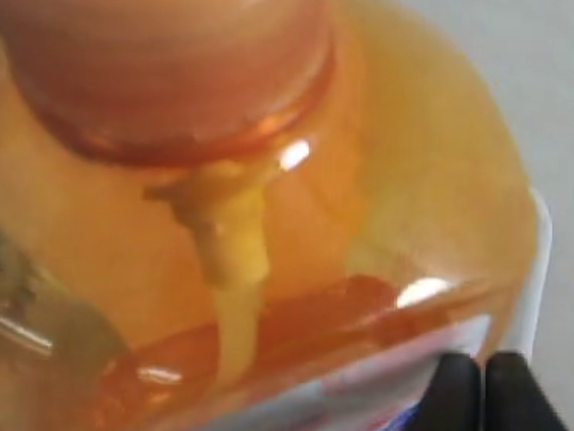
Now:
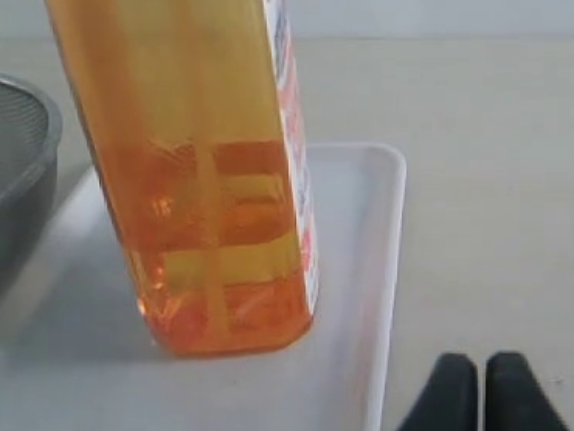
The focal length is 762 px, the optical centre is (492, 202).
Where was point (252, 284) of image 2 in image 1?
out of view
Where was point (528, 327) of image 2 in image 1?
out of view
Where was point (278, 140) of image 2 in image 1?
out of view
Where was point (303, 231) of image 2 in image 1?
out of view
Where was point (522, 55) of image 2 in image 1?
out of view
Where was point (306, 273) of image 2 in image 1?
out of view
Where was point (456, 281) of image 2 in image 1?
out of view
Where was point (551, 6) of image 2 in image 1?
out of view
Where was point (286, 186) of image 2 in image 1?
out of view
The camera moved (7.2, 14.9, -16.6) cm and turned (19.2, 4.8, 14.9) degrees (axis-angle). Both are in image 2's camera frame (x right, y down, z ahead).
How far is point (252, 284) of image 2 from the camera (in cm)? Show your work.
In image 1: out of view, so can't triangulate
Depth by eye ≈ 33.4 cm
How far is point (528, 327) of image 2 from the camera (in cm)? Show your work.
In image 1: out of view, so can't triangulate
Depth by eye ≈ 37.8 cm
